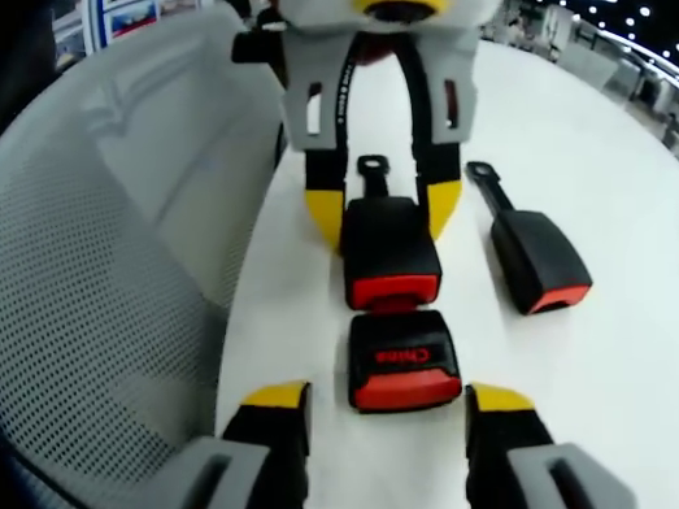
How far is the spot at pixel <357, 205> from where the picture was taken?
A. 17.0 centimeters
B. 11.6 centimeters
A. 17.0 centimeters

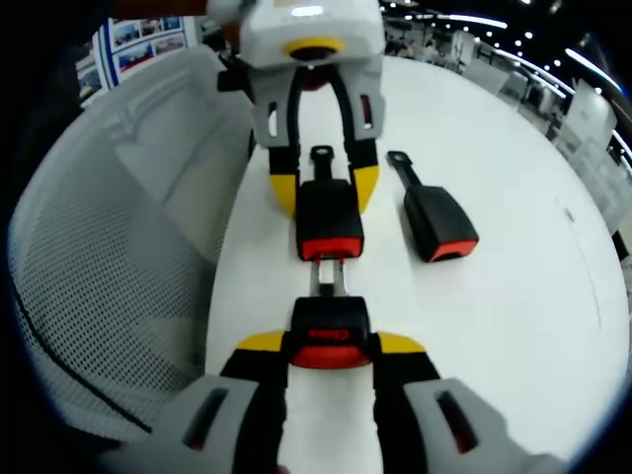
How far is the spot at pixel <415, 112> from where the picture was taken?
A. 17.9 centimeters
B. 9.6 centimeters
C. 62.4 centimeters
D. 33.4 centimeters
D. 33.4 centimeters

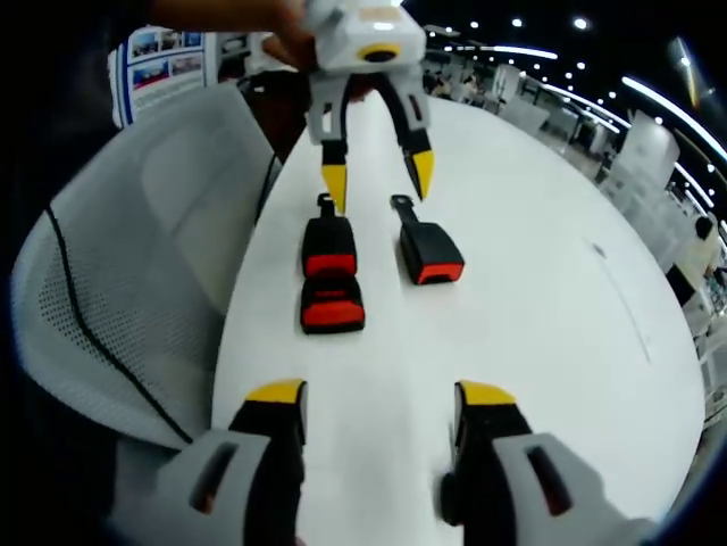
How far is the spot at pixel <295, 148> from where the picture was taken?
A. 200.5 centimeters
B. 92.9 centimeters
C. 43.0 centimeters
C. 43.0 centimeters

